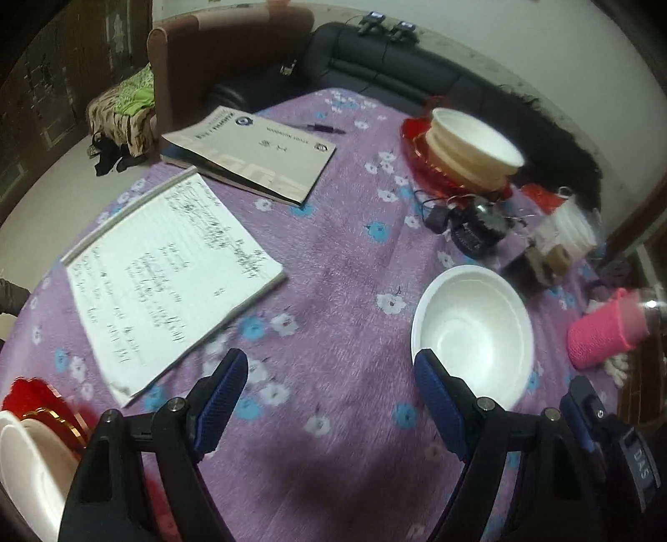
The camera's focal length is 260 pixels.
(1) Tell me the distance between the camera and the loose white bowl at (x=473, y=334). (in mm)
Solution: roughly 215 millimetres
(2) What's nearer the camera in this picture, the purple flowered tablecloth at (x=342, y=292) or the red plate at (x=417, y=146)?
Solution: the purple flowered tablecloth
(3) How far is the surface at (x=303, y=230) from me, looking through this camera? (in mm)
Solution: roughly 247 millimetres
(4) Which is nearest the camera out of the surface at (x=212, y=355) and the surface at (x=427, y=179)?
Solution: the surface at (x=212, y=355)
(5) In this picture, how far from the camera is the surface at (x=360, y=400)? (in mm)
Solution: roughly 183 millimetres
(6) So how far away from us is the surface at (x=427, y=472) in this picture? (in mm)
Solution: roughly 159 millimetres
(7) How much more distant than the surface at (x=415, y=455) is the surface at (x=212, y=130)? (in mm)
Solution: roughly 108 millimetres
